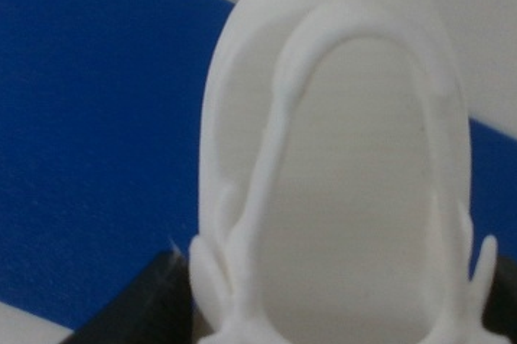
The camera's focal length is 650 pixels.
The shoe at (338,177) — how much sideways and how much up or down to line up (millimeters)?
=> 3 millimetres right, 17 millimetres up
Determine if the end effector, advanced 33 millimetres along its pointing direction, would still be short of the shoe at (338,177). (Y/N)
=> N
